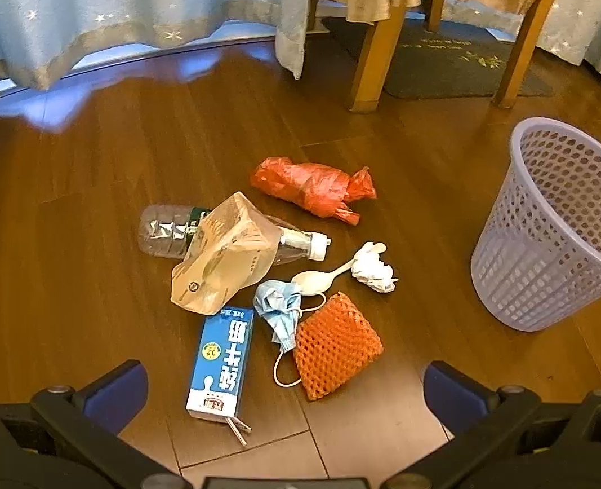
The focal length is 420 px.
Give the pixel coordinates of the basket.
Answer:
[574,226]

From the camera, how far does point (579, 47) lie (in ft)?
3.585

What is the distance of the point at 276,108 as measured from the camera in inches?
28.94

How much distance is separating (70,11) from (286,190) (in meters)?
0.569

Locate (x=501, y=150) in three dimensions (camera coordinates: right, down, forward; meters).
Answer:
(0.394, -0.187, 0.758)

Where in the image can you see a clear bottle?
[168, 232]

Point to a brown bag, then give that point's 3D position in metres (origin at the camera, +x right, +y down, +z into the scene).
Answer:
[222,257], at (-0.076, 0.012, 0.406)

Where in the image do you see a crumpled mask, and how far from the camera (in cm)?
(279, 308), 44.4 cm

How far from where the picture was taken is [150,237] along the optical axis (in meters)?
0.483

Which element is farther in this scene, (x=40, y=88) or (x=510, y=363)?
(x=40, y=88)

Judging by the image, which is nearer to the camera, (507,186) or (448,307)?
(507,186)

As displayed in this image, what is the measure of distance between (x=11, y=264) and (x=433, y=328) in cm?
57.1

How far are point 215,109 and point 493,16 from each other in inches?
36.63

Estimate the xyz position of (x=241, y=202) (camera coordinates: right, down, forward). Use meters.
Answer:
(-0.060, -0.043, 0.429)

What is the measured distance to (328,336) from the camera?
0.432 meters

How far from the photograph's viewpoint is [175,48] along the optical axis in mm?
826

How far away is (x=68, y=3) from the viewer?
62.3 centimetres

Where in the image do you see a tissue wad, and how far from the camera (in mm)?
(374,268), 515 mm

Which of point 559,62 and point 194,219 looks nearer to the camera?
point 194,219

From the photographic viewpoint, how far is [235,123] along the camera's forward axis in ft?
2.278

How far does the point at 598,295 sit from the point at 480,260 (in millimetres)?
167

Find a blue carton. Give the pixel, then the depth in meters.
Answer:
(223, 361), 0.410 meters

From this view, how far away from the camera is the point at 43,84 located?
0.646m
